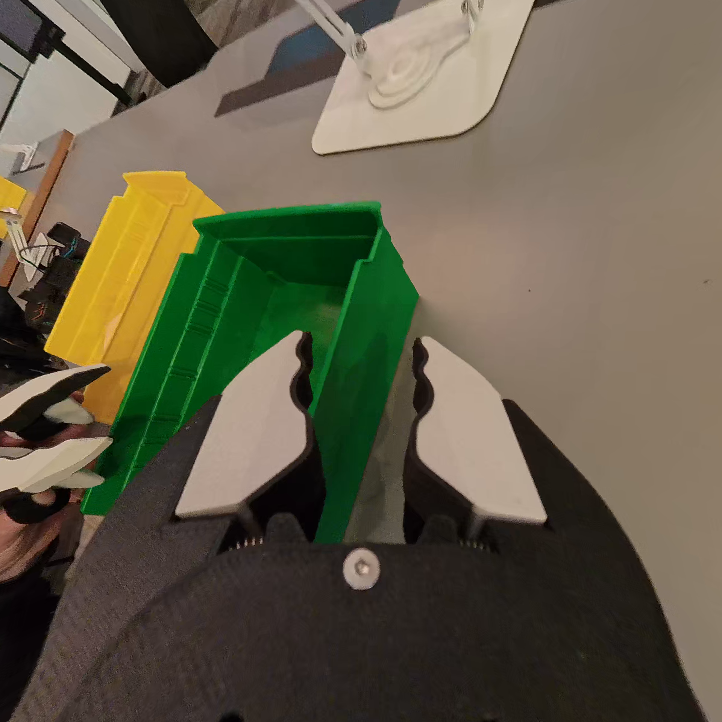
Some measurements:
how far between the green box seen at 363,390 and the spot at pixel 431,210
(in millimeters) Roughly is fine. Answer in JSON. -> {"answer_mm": 181}
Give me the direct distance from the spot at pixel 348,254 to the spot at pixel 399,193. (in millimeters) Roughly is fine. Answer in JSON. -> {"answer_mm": 116}
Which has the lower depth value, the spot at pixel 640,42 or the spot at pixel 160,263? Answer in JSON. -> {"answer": "spot at pixel 640,42"}
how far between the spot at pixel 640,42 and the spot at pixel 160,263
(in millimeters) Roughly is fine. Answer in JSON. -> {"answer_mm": 446}
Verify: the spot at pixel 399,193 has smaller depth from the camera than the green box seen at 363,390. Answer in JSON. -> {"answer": false}
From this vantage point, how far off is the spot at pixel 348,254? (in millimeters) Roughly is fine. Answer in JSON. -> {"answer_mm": 232}
